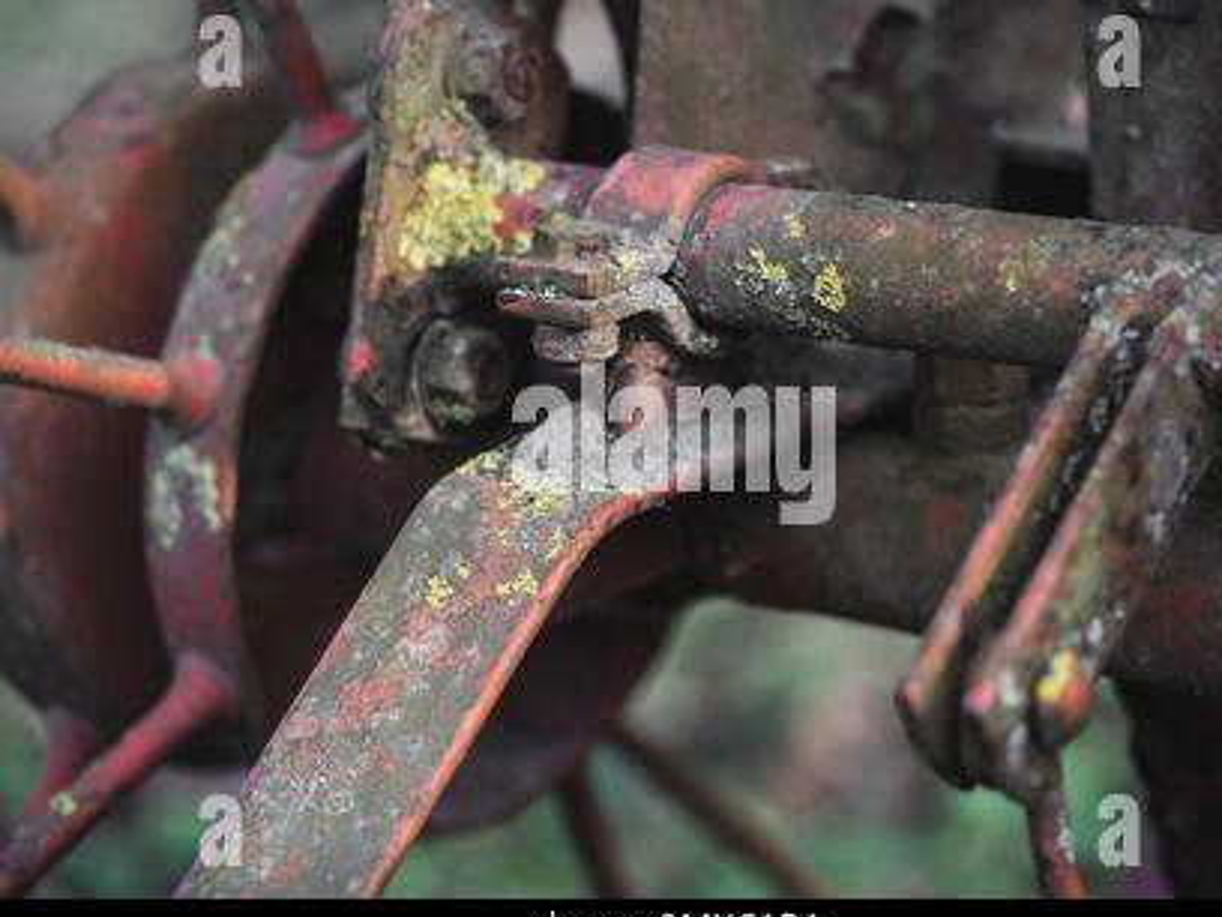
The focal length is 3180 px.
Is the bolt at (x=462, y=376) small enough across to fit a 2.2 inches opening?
yes

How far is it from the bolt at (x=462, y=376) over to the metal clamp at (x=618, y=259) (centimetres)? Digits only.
7.6

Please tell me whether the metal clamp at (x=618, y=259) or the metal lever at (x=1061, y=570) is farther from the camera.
metal clamp

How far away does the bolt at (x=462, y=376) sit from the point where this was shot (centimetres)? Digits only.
86.7

